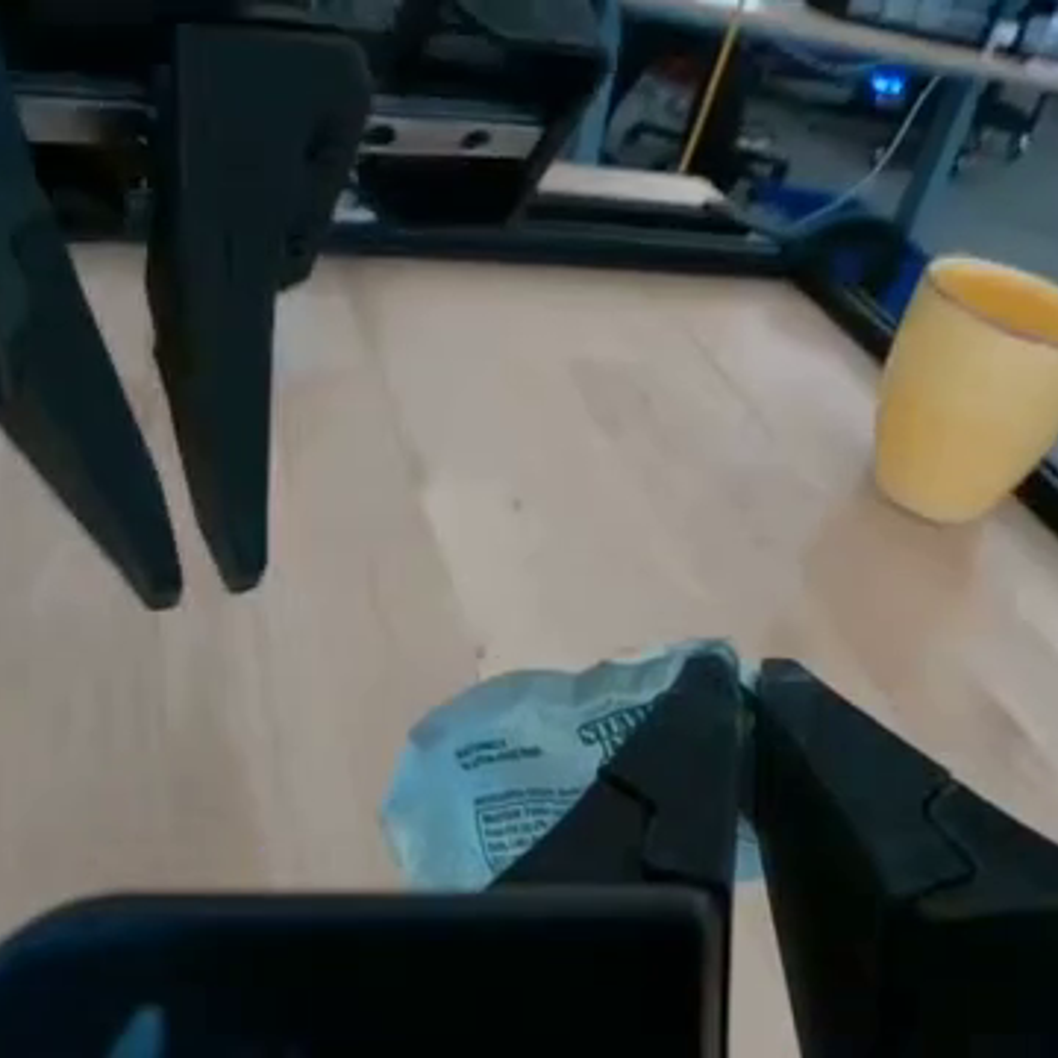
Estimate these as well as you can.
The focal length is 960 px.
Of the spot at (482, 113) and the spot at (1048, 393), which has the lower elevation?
Of the spot at (482, 113) and the spot at (1048, 393), the spot at (1048, 393) is lower.
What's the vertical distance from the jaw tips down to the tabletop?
The fingertips are 6.0 inches off the tabletop.
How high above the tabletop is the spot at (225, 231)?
Measured up from the tabletop, the spot at (225, 231) is at 6.5 inches.
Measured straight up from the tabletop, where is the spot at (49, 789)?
The spot at (49, 789) is 0.0 inches above the tabletop.
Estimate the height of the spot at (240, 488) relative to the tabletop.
Measured up from the tabletop, the spot at (240, 488) is at 5.5 inches.
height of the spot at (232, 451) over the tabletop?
Measured up from the tabletop, the spot at (232, 451) is at 5.6 inches.
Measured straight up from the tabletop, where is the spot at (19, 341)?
Measured up from the tabletop, the spot at (19, 341) is at 6.1 inches.
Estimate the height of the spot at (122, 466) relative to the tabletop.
Measured up from the tabletop, the spot at (122, 466) is at 5.7 inches.
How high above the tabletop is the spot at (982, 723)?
Relative to the tabletop, the height of the spot at (982, 723) is 0.0 inches.
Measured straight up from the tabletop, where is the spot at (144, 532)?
The spot at (144, 532) is 5.4 inches above the tabletop.
